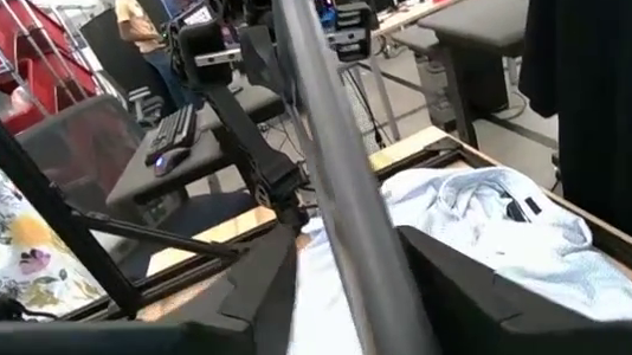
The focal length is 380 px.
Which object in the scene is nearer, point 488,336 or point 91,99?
point 488,336

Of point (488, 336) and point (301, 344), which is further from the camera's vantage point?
point (301, 344)

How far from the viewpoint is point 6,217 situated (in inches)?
76.81

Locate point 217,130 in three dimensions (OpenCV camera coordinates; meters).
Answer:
(-0.273, -0.129, 1.056)

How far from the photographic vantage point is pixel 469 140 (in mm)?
1234

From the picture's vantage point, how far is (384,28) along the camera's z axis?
2.326 m

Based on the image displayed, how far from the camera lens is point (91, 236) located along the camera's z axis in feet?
2.222

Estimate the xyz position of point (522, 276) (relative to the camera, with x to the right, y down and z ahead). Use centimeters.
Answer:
(27.4, 13.1, 50.8)

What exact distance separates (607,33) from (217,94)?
57.4 centimetres

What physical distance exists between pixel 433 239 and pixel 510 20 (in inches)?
35.66

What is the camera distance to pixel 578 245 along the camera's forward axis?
0.498 meters

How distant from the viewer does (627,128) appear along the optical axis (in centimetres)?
46.3

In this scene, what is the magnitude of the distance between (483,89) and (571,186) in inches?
85.80

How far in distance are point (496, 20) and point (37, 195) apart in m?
0.977

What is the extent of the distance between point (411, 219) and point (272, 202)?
0.868ft

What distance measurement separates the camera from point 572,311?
2.42 inches

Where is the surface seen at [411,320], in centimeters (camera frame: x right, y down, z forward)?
(1.8, 2.8, 7.4)

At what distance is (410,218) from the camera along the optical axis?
0.688 metres

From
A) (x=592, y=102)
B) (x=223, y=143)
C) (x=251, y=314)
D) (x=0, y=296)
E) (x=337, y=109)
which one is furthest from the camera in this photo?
(x=223, y=143)

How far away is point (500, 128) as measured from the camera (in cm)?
237.1

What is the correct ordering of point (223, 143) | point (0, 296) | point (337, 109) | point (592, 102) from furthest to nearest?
point (223, 143) > point (0, 296) > point (592, 102) > point (337, 109)

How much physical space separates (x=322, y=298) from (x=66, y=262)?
217.4cm

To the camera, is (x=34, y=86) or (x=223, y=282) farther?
(x=34, y=86)
